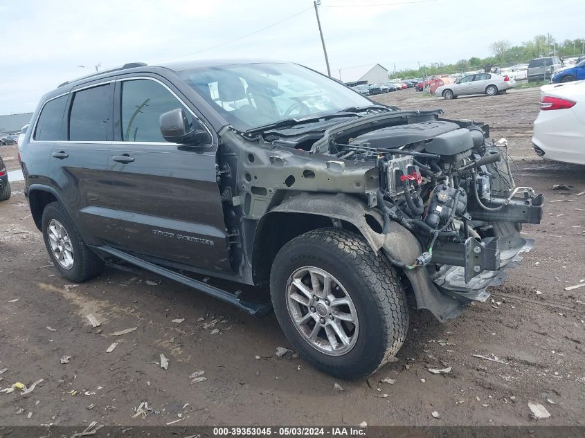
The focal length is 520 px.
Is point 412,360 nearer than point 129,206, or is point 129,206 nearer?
point 412,360

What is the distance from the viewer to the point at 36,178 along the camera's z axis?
18.5ft

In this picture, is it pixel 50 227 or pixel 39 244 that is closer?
pixel 50 227

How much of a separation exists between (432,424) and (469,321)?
1.24m

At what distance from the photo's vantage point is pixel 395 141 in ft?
11.0

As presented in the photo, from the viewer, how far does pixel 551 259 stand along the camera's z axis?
4.83 m

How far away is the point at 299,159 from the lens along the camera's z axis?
3268mm

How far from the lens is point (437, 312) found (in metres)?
3.13

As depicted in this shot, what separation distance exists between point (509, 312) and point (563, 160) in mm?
4048

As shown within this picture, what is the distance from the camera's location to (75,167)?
16.3 ft

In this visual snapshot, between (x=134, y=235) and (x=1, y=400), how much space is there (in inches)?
62.6

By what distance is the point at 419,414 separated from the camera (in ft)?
9.64

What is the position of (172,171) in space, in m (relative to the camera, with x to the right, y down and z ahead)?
(-0.91, -0.36, 3.89)

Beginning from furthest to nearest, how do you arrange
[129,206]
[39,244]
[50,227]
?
[39,244] → [50,227] → [129,206]

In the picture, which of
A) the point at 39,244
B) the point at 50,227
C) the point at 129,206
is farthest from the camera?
the point at 39,244

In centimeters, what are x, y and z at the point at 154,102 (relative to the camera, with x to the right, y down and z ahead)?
(-111, -94, 414)

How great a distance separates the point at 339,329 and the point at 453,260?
0.82 m

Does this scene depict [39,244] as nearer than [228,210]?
No

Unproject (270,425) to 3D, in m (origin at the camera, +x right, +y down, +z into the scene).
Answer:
(-0.13, 1.20, 3.00)

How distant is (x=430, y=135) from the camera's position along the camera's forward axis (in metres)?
3.38

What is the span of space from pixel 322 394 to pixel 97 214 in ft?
9.22

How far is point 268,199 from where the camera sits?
135 inches

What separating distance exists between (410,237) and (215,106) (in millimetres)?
1730
